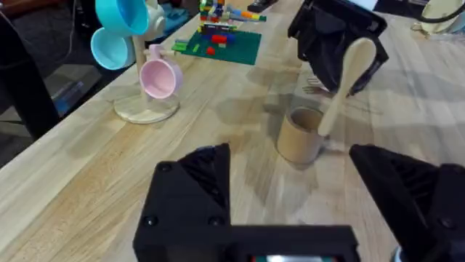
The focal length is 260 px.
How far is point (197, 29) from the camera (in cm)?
65.8
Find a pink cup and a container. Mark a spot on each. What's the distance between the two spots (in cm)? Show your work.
Pink cup: at (160, 77), depth ≈ 37.9 cm
Container: at (301, 136), depth ≈ 33.5 cm
Difference across the image ≈ 20.7 cm
Depth difference = 37.9 − 33.5 = 4.4 cm
Straight-line distance = √(difference across the image² + depth difference²) = √(20.7² + 4.4²) = 21.2 cm
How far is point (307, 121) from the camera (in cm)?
37.2
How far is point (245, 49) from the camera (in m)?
0.602
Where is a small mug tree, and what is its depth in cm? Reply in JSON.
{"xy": [141, 55], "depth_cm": 36.8}
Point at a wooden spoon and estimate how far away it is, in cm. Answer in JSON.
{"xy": [345, 80], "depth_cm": 26.3}
